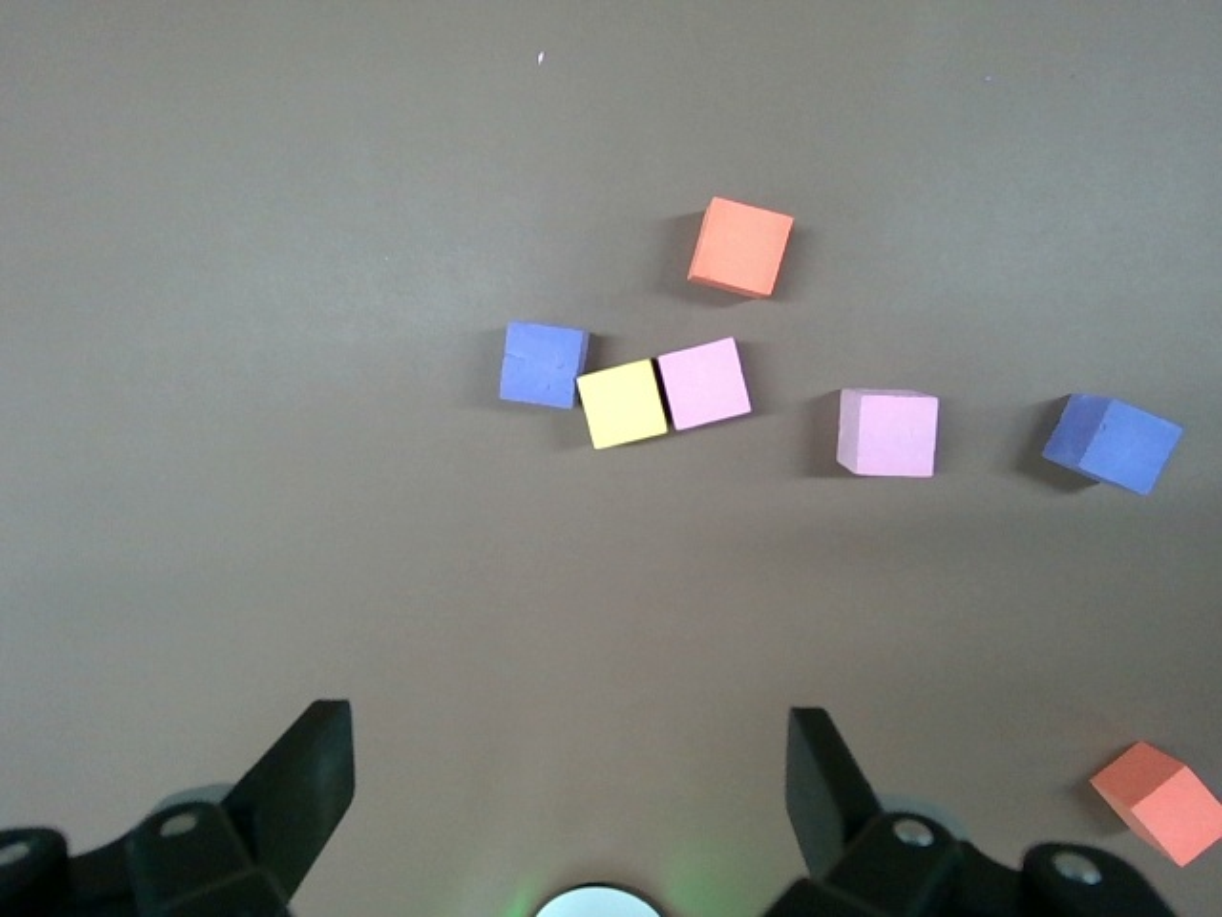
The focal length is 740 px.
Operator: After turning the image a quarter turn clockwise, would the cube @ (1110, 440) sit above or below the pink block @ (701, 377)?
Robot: Below
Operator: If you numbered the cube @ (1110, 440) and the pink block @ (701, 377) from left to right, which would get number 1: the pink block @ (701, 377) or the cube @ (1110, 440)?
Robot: The pink block
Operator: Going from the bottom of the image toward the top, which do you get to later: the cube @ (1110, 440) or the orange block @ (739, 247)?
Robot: The orange block
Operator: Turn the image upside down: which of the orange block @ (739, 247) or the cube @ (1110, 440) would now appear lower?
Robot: The orange block
